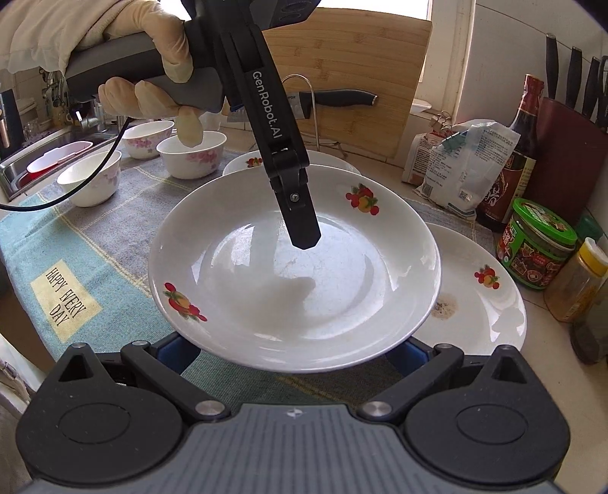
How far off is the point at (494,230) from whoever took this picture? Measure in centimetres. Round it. Its depth is about 34 centimeters.
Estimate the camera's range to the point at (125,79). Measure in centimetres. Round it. Roughly 13 centimeters from the viewpoint.
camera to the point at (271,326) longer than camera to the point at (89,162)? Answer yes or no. no
